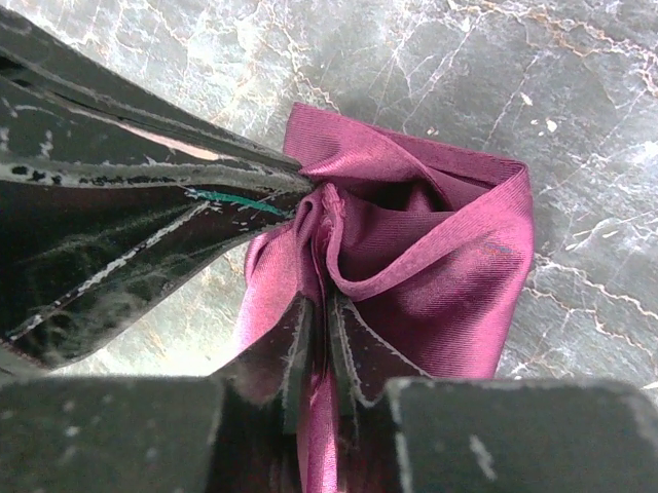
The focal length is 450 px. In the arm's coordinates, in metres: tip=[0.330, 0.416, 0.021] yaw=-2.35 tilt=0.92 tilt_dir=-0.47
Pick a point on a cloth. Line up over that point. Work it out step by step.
Cloth: at (408, 236)
Spot straight below the gripper: (332, 293)
Gap right in the image ~ 0.031 m
Gap up in the image ~ 0.021 m
Image right, in the arm's axes = (cos(yaw), sin(yaw)) = (cos(-2.35), sin(-2.35)) = (-0.703, -0.711)
Image up, in the arm's axes = (-sin(yaw), cos(yaw)) = (0.711, -0.703)
Move = gap right * image right + gap up * image up = 0.031 * (-0.703, -0.711) + 0.021 * (0.711, -0.703) = (-0.007, -0.037) m
Goal = tip + move = (0.330, 0.416) + (-0.007, -0.037) = (0.323, 0.379) m
Distance to move = sqrt((-0.007)**2 + (-0.037)**2) = 0.038 m
Lined up before the move (within 0.02 m)? 0.038 >= 0.02, so no
